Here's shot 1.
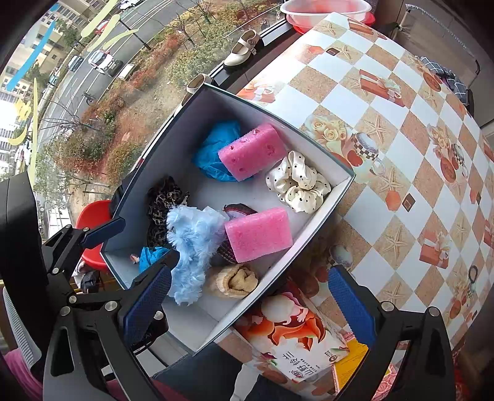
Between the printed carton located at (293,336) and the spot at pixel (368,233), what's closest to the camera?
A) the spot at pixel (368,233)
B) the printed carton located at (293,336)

B) the printed carton located at (293,336)

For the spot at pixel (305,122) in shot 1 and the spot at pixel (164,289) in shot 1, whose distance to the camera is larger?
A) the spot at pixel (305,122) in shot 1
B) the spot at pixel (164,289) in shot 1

A) the spot at pixel (305,122) in shot 1

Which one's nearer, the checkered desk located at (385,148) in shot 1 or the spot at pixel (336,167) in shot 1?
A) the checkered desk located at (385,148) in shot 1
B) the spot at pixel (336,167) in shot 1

B) the spot at pixel (336,167) in shot 1

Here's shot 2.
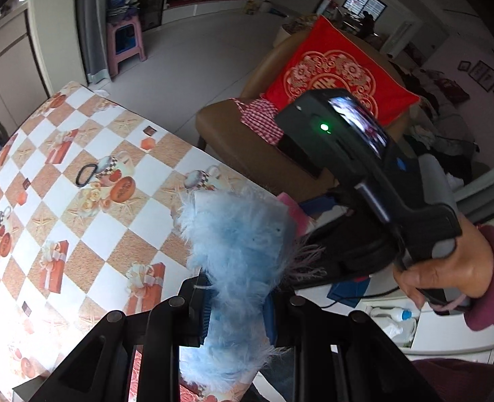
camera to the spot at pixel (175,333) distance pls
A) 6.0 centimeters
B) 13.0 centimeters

A) 6.0 centimeters

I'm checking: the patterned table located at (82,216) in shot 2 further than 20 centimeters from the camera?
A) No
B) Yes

B) Yes

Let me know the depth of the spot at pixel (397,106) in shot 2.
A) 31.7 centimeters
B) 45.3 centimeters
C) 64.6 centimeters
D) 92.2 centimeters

B) 45.3 centimeters

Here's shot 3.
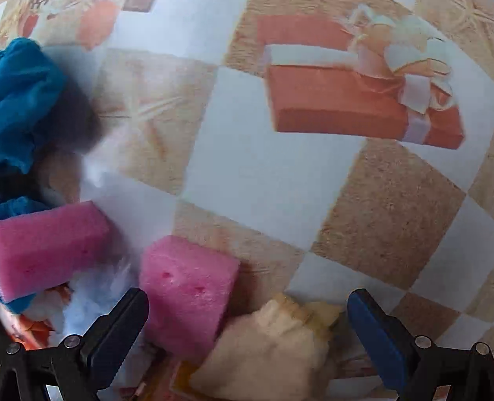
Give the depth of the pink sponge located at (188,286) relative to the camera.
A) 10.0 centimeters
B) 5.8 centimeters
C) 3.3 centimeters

A) 10.0 centimeters

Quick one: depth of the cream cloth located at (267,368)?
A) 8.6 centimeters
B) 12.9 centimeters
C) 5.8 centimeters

A) 8.6 centimeters

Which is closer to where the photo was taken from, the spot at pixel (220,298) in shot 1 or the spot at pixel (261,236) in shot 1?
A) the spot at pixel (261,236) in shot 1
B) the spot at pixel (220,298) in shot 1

A) the spot at pixel (261,236) in shot 1

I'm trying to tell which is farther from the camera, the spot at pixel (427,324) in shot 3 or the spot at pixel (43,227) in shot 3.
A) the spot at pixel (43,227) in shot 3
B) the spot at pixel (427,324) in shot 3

B) the spot at pixel (427,324) in shot 3

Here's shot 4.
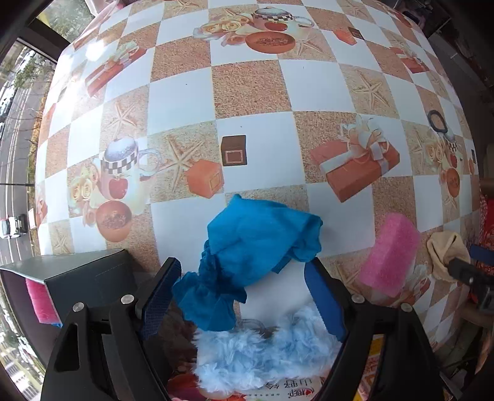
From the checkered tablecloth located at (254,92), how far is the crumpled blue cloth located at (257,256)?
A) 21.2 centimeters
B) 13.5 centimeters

B) 13.5 centimeters

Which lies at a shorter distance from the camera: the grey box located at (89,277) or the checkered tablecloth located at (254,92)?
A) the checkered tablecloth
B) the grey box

B) the grey box

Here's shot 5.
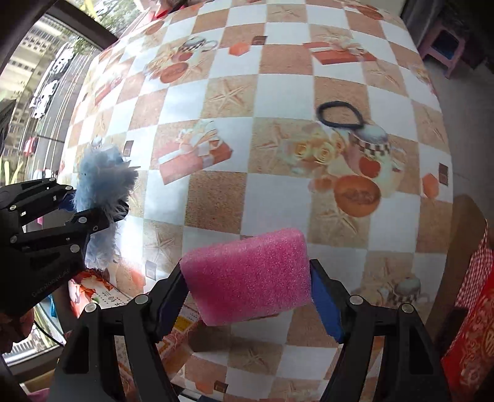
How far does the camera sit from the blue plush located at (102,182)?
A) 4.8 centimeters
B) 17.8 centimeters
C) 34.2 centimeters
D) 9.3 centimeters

D) 9.3 centimeters

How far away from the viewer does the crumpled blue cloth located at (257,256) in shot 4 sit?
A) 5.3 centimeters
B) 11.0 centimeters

B) 11.0 centimeters

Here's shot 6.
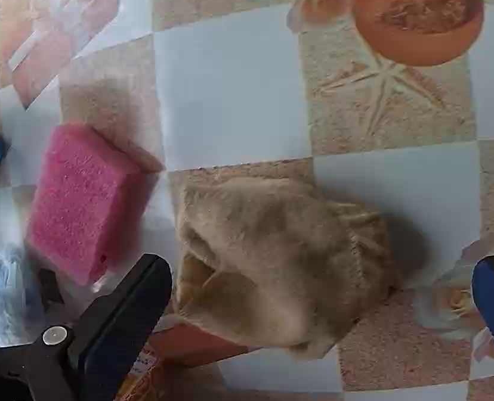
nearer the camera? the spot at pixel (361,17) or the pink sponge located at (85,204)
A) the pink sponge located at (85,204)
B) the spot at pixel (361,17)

B) the spot at pixel (361,17)

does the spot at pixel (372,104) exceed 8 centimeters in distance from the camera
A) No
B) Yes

B) Yes

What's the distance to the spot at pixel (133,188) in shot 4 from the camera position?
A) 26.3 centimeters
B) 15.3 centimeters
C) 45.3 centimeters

B) 15.3 centimeters

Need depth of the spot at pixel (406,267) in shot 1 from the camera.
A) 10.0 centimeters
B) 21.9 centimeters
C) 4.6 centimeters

B) 21.9 centimeters

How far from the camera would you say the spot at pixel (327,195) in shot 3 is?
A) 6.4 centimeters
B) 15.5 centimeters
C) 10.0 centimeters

C) 10.0 centimeters

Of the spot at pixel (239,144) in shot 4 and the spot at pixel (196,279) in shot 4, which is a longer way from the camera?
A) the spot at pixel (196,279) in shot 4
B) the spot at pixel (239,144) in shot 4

B) the spot at pixel (239,144) in shot 4

